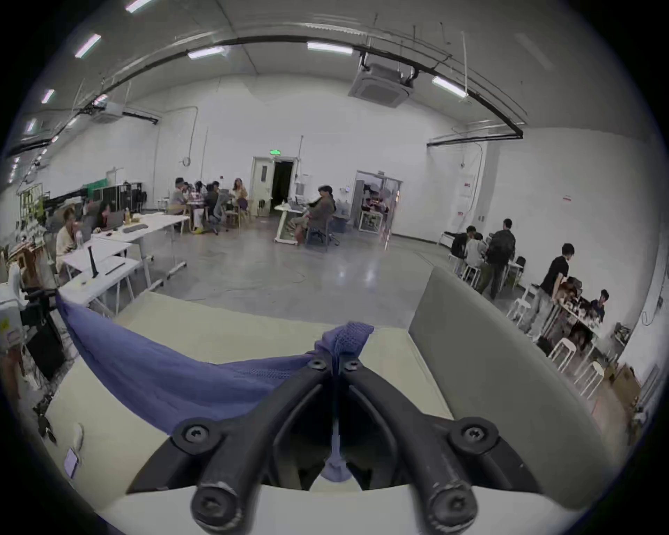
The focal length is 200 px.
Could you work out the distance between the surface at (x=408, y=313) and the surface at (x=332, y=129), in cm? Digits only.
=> 604
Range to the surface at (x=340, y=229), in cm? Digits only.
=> 592
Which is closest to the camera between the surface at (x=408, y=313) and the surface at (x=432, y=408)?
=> surface at (x=432, y=408)
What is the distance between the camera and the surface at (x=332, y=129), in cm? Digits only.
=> 548
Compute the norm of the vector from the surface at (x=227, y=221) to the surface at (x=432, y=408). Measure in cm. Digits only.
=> 556
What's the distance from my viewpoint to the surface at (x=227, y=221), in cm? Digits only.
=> 474
